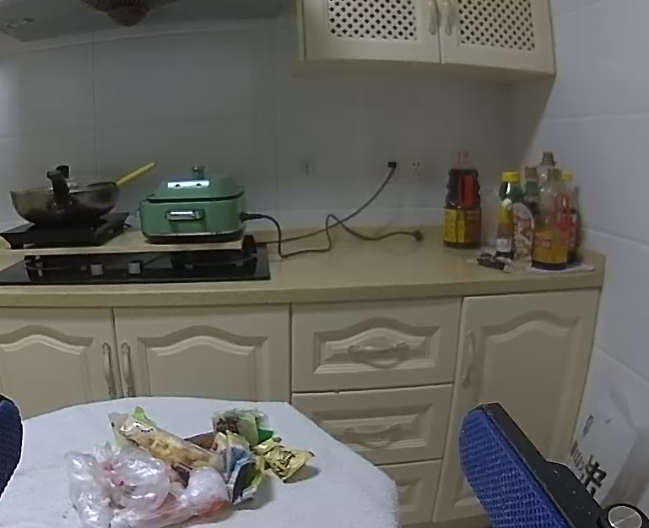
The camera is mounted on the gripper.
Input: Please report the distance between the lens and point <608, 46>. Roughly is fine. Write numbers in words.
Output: one hundred eleven centimetres
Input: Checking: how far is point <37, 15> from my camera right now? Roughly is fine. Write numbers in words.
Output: one hundred twenty-five centimetres
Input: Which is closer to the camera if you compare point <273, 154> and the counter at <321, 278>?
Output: the counter at <321, 278>
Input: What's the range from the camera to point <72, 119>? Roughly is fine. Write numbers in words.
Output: one hundred fifty-eight centimetres
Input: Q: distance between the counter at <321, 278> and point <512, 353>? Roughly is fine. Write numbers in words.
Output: fifty-three centimetres
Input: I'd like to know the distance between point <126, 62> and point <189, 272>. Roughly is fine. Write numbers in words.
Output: eighty centimetres
